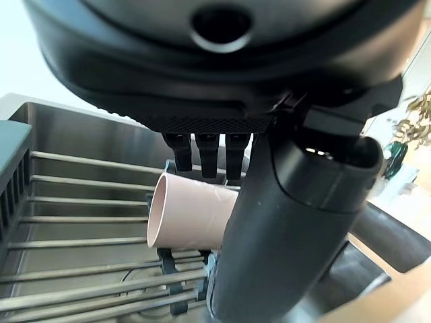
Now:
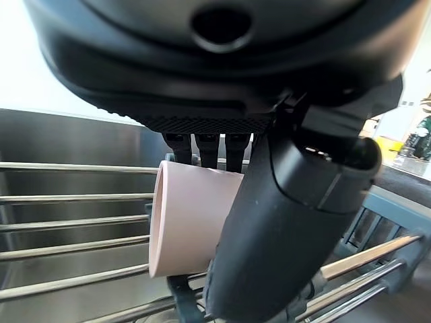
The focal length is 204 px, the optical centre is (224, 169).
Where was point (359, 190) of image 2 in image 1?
on the gripper
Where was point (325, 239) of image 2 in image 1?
on the gripper
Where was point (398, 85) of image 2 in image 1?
on the gripper
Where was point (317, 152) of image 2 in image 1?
on the gripper
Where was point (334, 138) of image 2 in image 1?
on the gripper
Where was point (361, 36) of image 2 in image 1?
on the gripper
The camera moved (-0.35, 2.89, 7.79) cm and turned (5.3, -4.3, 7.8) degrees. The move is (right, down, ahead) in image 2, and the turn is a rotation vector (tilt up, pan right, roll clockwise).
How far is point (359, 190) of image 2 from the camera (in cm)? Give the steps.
In image 1: it moves with the camera, so can't triangulate
Depth by eye ≈ 6.8 cm
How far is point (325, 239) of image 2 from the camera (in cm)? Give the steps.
In image 1: it moves with the camera, so can't triangulate
Depth by eye ≈ 7.6 cm
